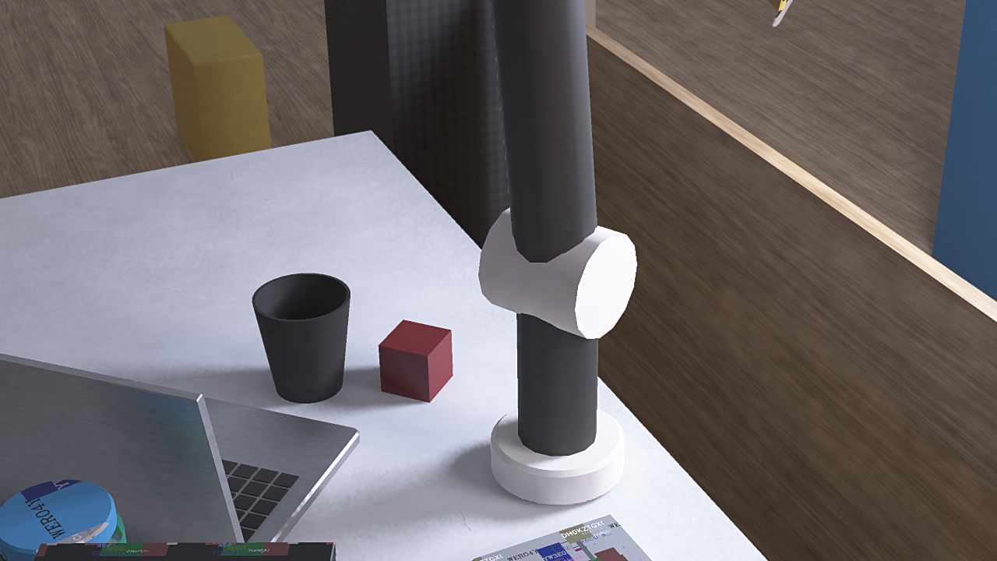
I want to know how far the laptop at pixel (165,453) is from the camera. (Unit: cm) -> It's roughly 111 cm from the lens.
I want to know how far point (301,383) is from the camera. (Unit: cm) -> It's roughly 138 cm from the lens.
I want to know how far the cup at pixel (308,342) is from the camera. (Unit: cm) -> It's roughly 135 cm from the lens.
